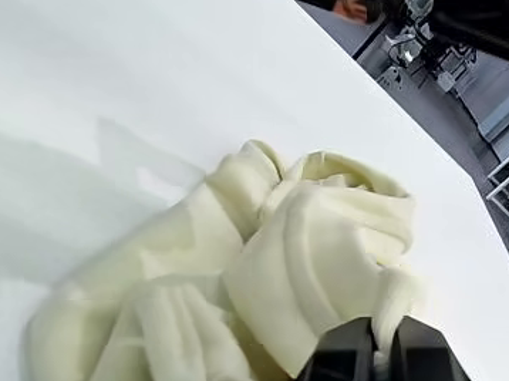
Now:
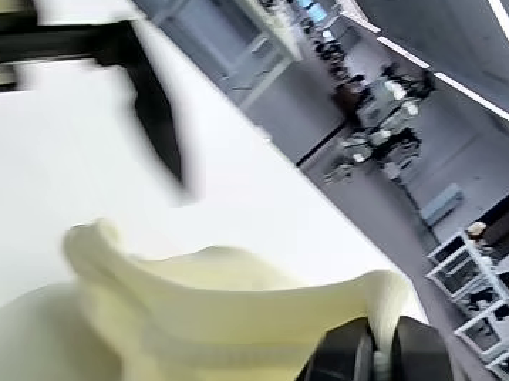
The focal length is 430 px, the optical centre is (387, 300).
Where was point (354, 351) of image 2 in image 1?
on the gripper
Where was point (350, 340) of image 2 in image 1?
on the gripper
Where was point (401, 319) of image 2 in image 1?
on the gripper
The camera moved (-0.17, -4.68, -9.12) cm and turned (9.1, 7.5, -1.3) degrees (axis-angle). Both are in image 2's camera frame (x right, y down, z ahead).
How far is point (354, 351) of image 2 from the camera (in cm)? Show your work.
Same point in image 1: it moves with the camera, so can't triangulate
Estimated depth ≈ 7.8 cm
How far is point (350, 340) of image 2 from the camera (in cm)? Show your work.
Same point in image 1: it moves with the camera, so can't triangulate
Estimated depth ≈ 8.2 cm
